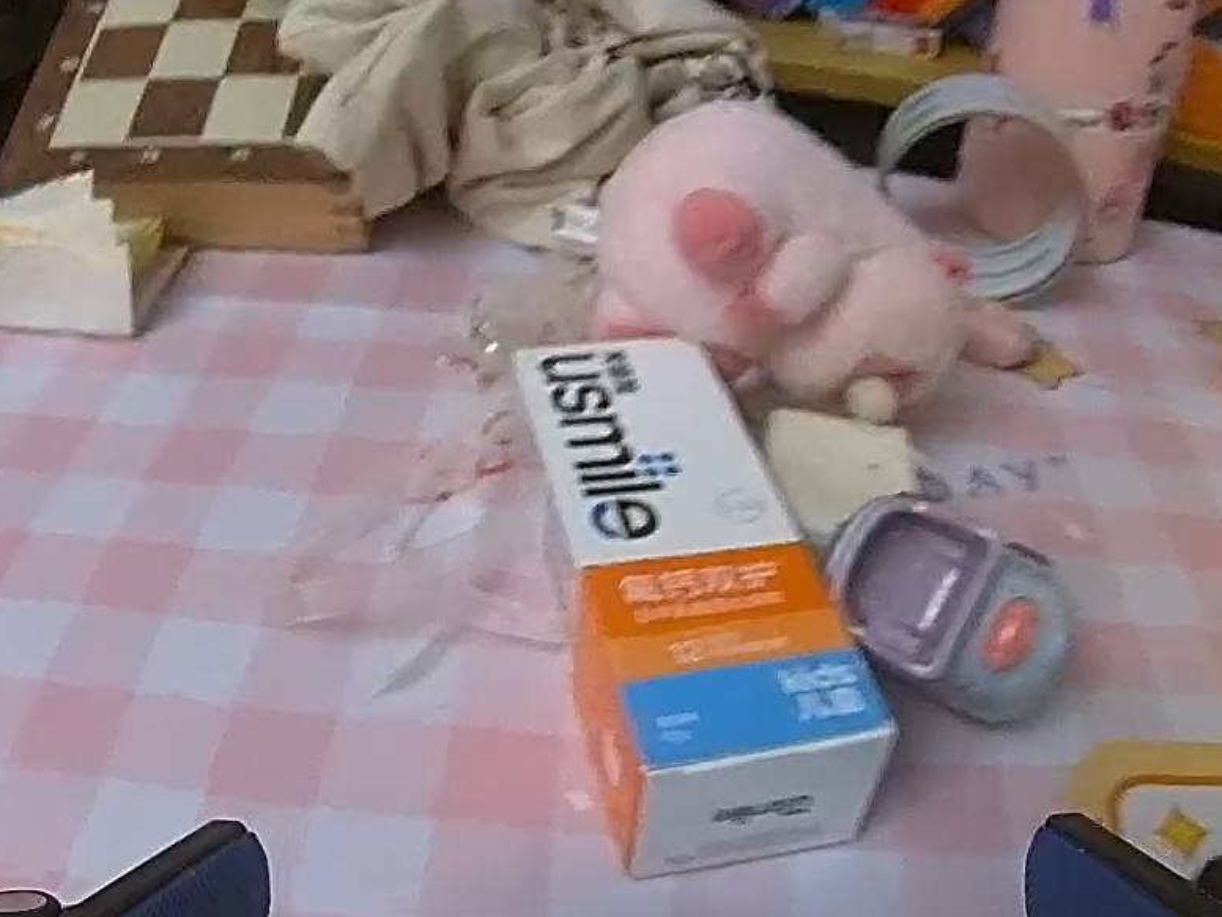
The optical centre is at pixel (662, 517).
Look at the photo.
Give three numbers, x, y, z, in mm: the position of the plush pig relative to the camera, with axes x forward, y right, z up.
[283, 21, 76]

